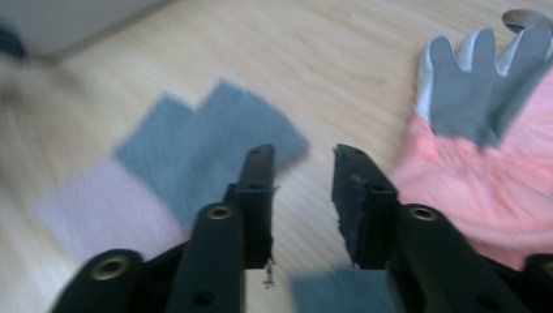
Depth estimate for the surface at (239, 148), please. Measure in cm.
20 cm.
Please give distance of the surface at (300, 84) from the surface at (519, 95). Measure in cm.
15 cm.
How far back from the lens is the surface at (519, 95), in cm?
17 cm.
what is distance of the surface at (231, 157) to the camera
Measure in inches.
8 in.
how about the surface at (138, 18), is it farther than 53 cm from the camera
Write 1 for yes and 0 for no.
0
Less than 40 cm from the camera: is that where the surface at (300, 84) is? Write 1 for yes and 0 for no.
1
